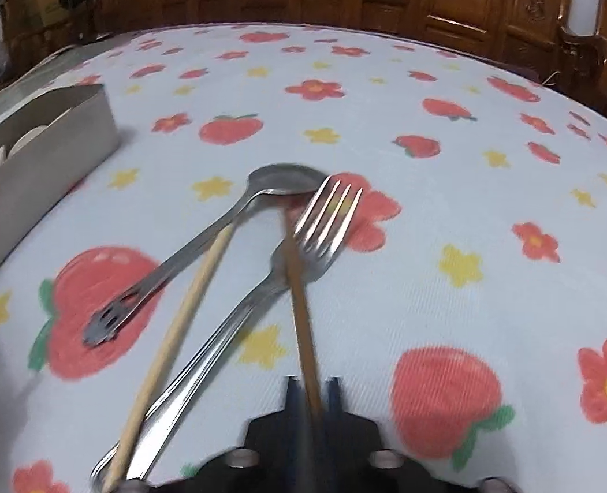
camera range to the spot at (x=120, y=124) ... 29.6 cm.
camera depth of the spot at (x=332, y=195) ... 18.7 cm.
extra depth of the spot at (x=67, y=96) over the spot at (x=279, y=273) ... 9.3 cm.
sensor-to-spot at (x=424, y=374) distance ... 12.9 cm.
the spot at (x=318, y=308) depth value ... 15.1 cm.
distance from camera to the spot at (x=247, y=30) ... 55.7 cm.
